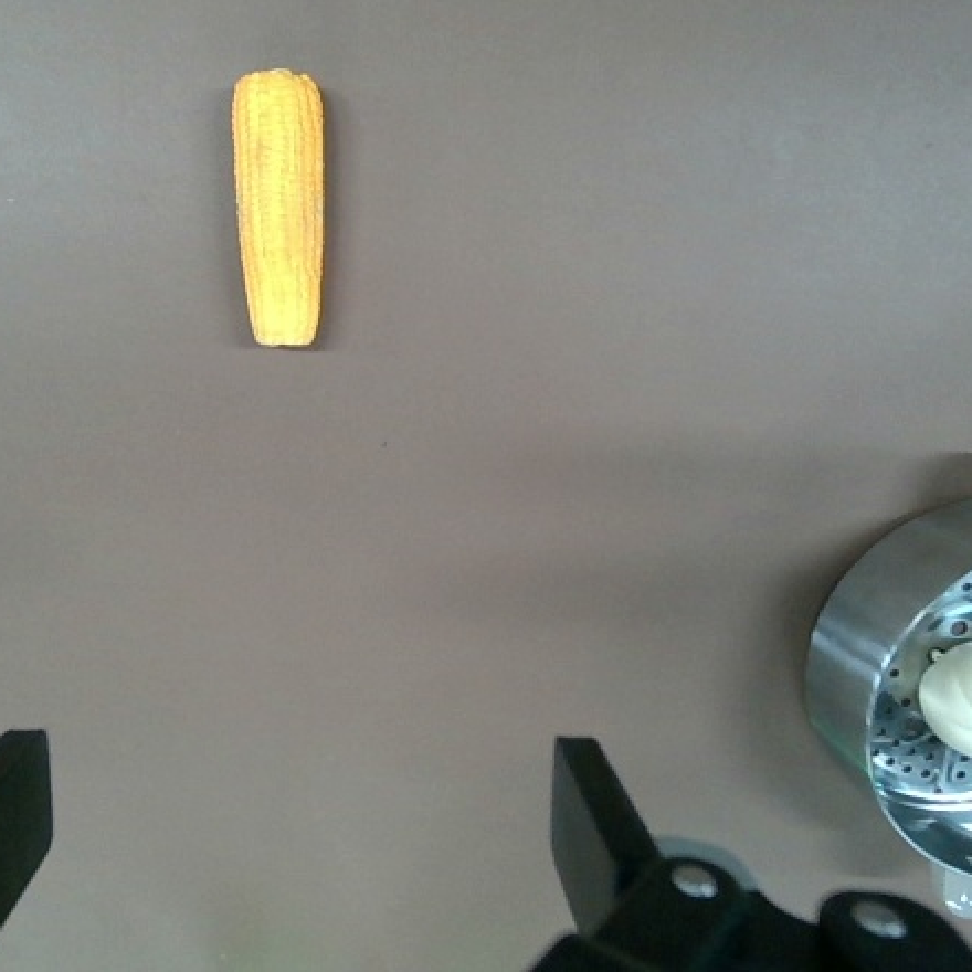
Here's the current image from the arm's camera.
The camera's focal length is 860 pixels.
* **the corn offset left or right of the fingertips:** 3.4 cm to the left
* **forward distance from the jaw tips along the approach axis to the corn:** 33.3 cm
* **Up/down (gripper camera) from the tool axis to the corn:** up
